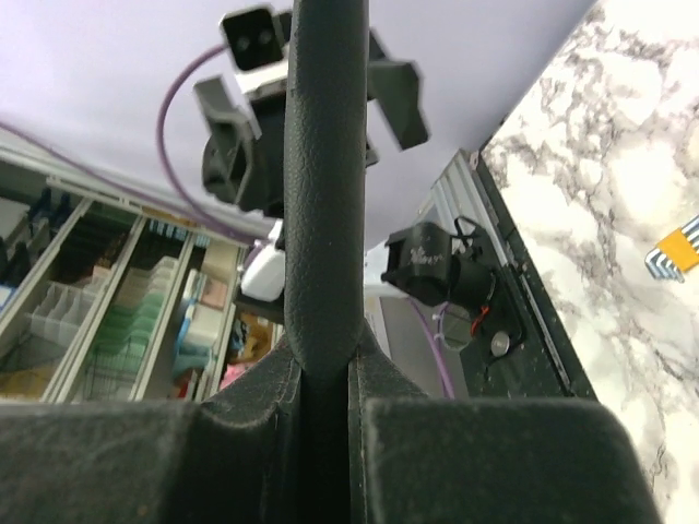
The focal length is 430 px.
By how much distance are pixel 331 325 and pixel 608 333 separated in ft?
1.27

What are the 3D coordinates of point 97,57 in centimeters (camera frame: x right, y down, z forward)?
(-37.2, -30.3, 61.9)

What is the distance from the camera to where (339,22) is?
0.09m

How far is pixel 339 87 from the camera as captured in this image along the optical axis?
0.307ft

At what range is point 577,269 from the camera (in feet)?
1.47

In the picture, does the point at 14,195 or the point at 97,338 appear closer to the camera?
the point at 97,338

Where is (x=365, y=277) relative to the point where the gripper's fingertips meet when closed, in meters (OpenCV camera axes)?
(0.022, -0.003, 0.396)

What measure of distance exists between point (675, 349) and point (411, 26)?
1.697ft

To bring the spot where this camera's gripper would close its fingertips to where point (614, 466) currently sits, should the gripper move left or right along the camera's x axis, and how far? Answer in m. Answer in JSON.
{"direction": "right", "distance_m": 0.025}

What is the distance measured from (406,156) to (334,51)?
0.69 m

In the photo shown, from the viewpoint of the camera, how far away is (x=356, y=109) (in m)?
0.10

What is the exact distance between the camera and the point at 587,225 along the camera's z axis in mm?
453

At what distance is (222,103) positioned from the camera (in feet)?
0.94

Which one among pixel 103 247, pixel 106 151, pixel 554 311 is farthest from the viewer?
pixel 103 247

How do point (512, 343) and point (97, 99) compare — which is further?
point (97, 99)

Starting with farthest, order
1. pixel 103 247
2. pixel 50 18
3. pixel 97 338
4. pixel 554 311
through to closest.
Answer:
pixel 103 247
pixel 97 338
pixel 50 18
pixel 554 311

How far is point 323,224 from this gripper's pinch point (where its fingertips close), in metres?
0.06

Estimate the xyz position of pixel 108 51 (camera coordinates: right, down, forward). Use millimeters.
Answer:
(-354, -309, 615)

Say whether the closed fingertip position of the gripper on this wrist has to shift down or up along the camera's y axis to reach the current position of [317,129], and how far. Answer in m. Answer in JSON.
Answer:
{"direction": "up", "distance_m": 0.049}

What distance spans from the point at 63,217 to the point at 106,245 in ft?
1.00

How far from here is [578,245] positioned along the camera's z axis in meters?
0.46

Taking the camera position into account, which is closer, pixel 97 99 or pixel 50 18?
pixel 50 18

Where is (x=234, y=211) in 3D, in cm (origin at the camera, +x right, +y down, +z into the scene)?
(-22.7, -10.2, 82.3)

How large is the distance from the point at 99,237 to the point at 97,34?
201.4 centimetres

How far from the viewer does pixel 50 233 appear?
89.35 inches

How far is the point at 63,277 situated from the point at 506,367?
228.8 centimetres

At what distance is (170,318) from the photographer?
2132 millimetres
